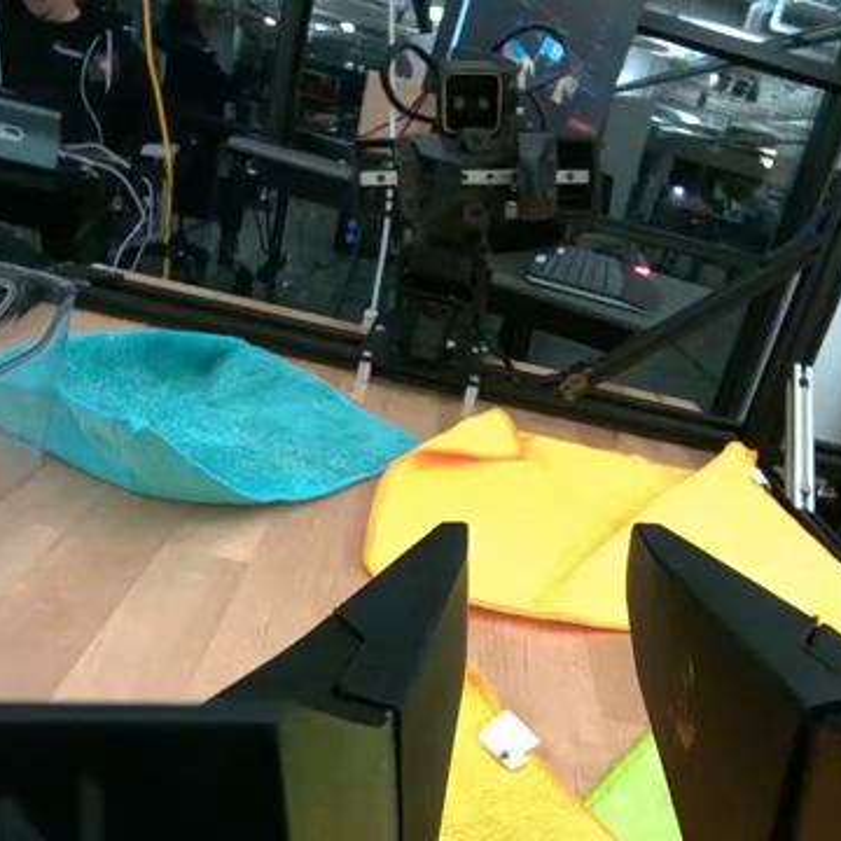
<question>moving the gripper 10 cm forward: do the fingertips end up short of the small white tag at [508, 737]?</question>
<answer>yes</answer>
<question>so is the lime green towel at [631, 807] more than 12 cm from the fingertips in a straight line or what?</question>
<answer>yes</answer>
